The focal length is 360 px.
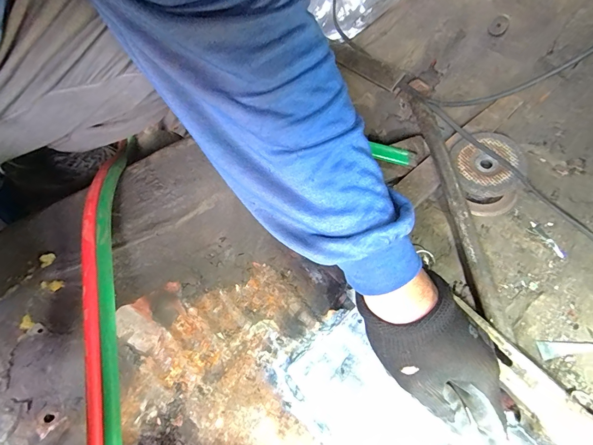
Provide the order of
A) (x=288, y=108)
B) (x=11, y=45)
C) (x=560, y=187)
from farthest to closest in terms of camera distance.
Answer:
(x=560, y=187), (x=11, y=45), (x=288, y=108)

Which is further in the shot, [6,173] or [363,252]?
[6,173]

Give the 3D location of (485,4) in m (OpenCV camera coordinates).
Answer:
(0.294, -0.338, 0.554)

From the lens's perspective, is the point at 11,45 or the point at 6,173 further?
the point at 6,173

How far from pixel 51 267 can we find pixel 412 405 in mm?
434

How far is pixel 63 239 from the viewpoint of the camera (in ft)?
1.337

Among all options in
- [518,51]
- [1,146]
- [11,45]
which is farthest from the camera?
[518,51]

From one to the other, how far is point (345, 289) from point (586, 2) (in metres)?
0.497

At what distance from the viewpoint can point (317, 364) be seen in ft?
1.522

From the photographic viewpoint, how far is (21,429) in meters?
0.384

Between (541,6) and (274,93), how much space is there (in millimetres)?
497

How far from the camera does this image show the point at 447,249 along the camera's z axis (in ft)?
1.517

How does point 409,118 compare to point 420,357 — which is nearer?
point 420,357

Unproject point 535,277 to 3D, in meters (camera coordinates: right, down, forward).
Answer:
(0.287, 0.066, 0.428)

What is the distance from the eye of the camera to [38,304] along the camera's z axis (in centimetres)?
37.7

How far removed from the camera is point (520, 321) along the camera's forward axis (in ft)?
1.327

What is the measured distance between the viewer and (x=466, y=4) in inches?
22.22

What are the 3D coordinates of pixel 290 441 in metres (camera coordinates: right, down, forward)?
(-0.007, 0.260, 0.423)

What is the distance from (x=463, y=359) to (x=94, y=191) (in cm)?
40.0

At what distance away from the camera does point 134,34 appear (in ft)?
0.790

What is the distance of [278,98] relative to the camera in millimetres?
245

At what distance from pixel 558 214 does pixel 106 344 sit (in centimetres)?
53.9

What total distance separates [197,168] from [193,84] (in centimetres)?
22.9
